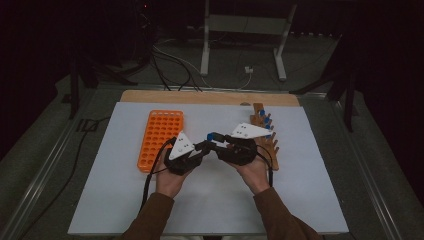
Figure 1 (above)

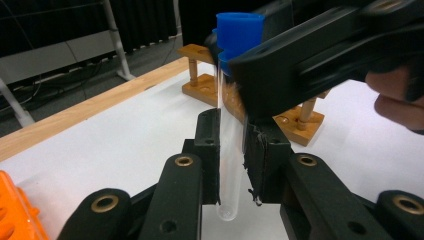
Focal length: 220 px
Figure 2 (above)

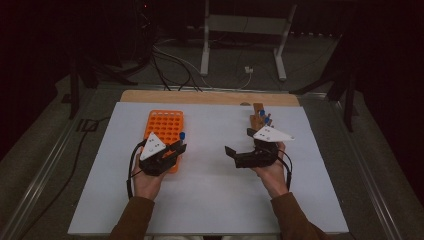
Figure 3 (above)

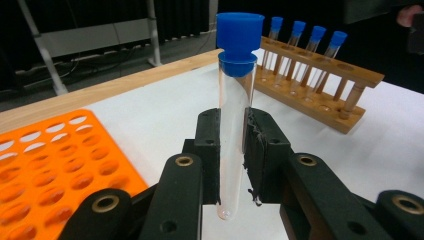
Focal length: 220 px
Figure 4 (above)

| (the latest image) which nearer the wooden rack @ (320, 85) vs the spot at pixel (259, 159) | The spot at pixel (259, 159). |
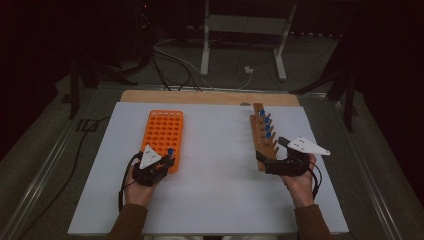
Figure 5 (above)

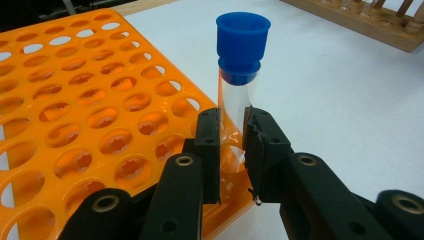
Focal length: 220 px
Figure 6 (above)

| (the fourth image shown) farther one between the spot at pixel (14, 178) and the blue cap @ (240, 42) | The spot at pixel (14, 178). |
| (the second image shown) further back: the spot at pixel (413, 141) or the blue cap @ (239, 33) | The spot at pixel (413, 141). |
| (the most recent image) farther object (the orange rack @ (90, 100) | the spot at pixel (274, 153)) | The orange rack @ (90, 100). |
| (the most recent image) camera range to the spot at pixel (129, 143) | 0.12 m. |
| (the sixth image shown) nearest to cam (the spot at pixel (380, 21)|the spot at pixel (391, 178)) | The spot at pixel (391, 178). |
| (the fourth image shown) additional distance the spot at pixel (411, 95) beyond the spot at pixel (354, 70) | 0.13 m. |
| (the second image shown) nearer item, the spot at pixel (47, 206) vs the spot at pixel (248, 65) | The spot at pixel (248, 65). |
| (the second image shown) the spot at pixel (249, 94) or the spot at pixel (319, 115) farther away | The spot at pixel (319, 115). |
